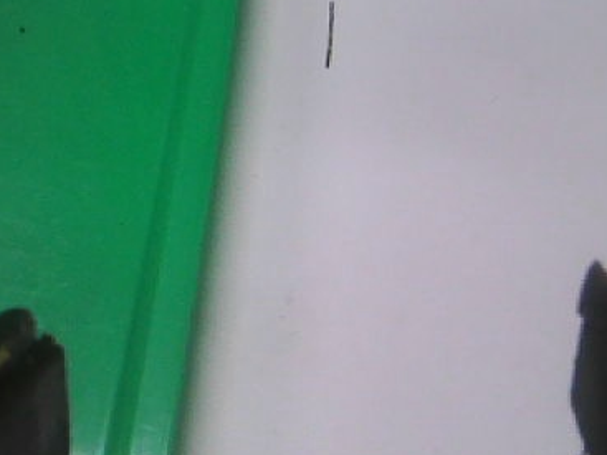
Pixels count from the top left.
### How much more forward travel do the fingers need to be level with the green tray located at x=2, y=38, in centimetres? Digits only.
25.4

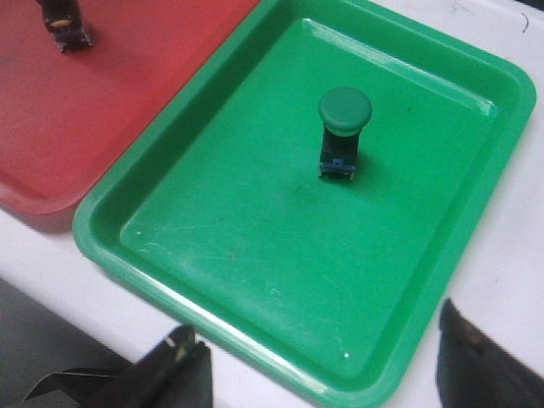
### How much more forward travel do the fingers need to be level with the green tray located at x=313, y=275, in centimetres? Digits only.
23.4

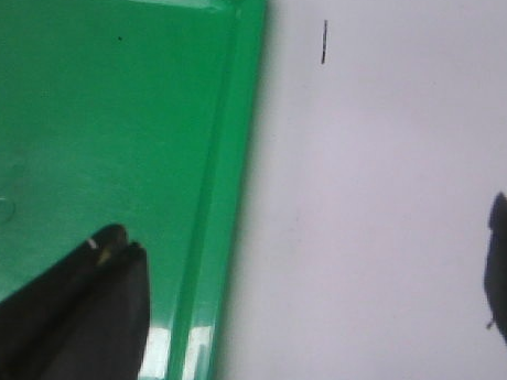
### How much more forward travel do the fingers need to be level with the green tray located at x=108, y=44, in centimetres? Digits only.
25.5

